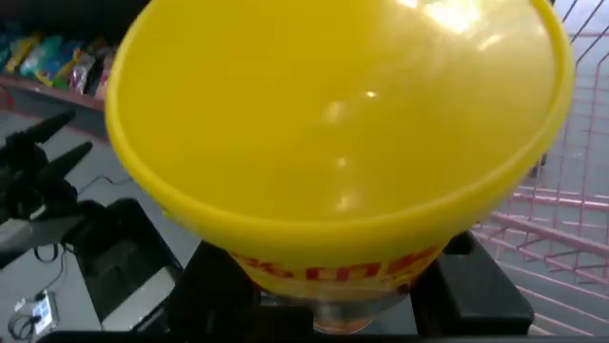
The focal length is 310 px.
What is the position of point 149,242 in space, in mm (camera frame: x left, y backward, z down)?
(316, -644, 148)

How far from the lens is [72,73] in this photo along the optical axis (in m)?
1.132

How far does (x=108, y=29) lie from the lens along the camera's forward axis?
1.163 meters

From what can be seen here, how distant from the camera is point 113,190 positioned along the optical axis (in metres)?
1.521

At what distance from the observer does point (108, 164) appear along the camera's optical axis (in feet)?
5.232

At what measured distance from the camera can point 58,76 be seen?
116.9 cm

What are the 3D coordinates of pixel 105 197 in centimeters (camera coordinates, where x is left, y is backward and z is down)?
(96.6, -152.1, 13.1)

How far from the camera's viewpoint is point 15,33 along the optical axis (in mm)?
1395

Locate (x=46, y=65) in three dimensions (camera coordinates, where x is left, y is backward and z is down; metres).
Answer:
(1.018, -1.235, -0.418)

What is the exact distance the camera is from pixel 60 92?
1169 mm

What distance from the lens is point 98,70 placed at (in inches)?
43.59

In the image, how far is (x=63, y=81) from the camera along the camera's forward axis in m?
1.160

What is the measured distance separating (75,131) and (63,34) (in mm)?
619

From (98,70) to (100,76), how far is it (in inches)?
1.01
